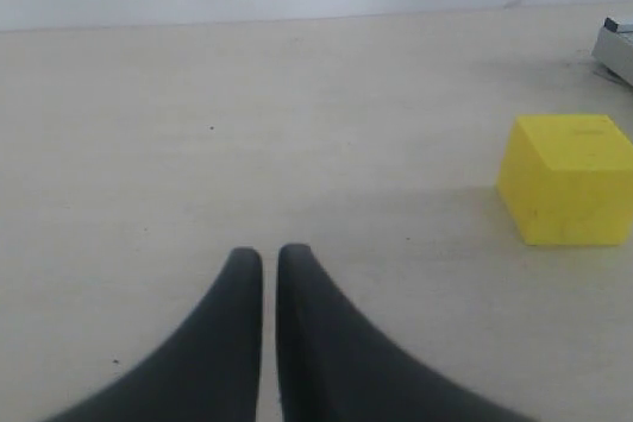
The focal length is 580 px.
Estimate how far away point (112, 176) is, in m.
0.436
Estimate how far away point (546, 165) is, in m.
0.344
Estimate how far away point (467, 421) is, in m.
0.056
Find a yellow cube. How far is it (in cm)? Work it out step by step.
Position in the image: (576, 182)
Edge pixels: (574, 114), (574, 245)
Apparent size = 245 - 114 = 131 px
Real size ≈ 8.5 cm
Distance = focal length · real size / apparent size = 580 · 8.5 / 131 = 37.6 cm
